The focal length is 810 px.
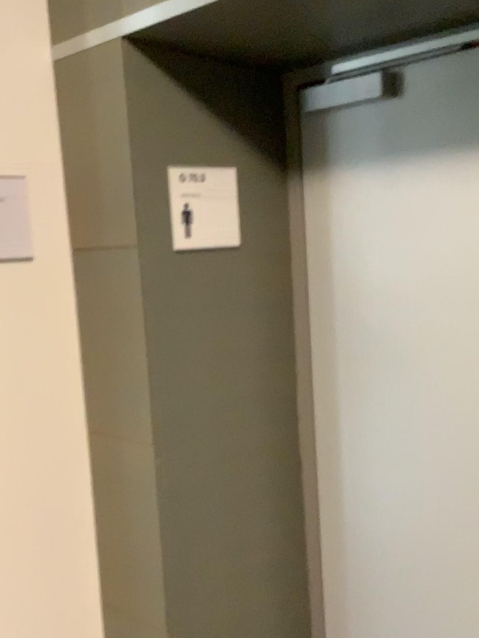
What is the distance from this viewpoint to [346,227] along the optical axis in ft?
7.13

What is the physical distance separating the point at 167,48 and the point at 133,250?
0.50 metres

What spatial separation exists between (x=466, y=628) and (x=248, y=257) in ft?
3.67

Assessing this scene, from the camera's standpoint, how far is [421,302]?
202cm

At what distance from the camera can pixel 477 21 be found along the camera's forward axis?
5.86 ft

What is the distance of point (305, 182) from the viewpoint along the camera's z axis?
2251mm

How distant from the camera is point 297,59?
2114 mm

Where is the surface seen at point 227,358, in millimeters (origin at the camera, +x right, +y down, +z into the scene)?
(-34, 108, 2178)

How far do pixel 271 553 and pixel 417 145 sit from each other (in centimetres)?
120

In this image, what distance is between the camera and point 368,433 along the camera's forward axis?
2.20m

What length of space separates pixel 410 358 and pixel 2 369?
1055mm

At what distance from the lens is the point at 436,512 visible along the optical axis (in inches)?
80.9

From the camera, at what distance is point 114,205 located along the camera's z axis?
2089 millimetres

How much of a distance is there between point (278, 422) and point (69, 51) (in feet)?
3.77

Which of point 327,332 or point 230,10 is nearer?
point 230,10

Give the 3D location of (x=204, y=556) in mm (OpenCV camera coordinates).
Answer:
(-95, 644, 2158)

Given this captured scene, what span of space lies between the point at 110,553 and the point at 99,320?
2.20ft

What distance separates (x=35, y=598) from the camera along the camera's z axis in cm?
218

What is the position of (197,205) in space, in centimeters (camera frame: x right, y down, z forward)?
(-11, -29, 209)
